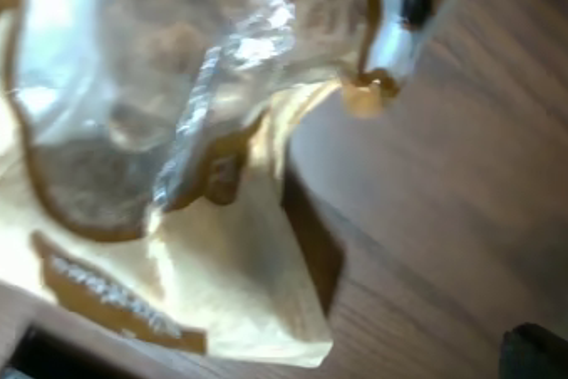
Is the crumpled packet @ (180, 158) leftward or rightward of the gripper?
left
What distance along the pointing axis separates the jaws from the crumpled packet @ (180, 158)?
approximately 0.06 meters
